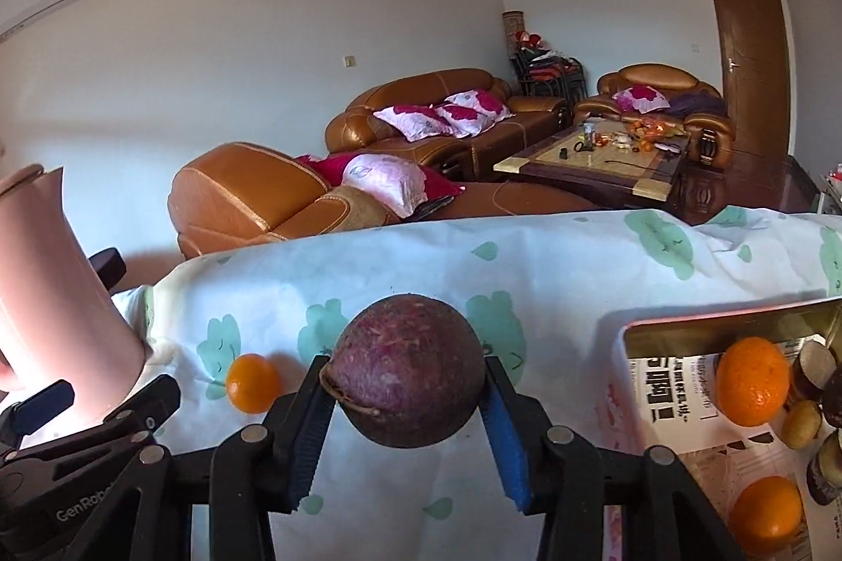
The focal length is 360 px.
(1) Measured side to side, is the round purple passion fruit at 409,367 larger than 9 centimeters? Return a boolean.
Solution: False
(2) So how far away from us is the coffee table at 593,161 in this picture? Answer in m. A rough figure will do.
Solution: 1.36 meters
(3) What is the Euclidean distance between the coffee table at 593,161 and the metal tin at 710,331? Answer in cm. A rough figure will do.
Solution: 149 centimeters
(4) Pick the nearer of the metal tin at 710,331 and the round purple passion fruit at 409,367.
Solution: The round purple passion fruit
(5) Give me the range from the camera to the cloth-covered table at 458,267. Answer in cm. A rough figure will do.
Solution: 19 centimeters
